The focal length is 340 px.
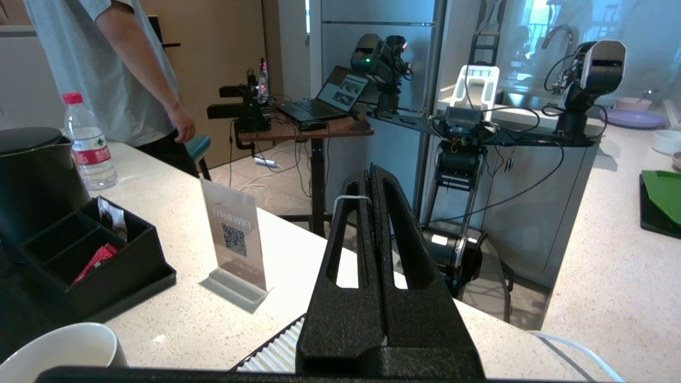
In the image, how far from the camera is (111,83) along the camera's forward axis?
101.3 cm

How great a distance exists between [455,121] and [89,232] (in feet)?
3.196

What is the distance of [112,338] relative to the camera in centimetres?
30.9

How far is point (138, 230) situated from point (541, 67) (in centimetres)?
174.8

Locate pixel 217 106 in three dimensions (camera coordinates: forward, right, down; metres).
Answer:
(1.291, -0.471, -0.330)

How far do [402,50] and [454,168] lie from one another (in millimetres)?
493

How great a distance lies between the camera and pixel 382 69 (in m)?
1.175

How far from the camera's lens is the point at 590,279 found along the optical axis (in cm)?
51.4

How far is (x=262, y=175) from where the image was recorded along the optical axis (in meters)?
2.749

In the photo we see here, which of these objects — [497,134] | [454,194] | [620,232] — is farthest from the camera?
[454,194]

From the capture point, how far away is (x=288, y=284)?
49.3cm

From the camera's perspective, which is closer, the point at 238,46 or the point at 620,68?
the point at 620,68

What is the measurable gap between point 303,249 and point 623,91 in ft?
5.232

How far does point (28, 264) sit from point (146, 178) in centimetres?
37.4

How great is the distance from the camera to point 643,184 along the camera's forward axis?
0.786 metres

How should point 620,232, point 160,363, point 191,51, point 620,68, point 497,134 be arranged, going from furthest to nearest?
point 191,51
point 497,134
point 620,68
point 620,232
point 160,363

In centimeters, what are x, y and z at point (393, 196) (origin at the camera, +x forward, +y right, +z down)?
(11.3, 1.6, 0.1)

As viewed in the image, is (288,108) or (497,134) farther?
(288,108)

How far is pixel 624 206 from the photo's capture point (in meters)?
0.705

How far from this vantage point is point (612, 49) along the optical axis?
0.854m

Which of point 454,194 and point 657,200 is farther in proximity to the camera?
point 454,194

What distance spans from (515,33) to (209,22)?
2.051 m

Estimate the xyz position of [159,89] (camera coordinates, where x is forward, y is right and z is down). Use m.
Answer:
(0.970, -0.521, -0.296)
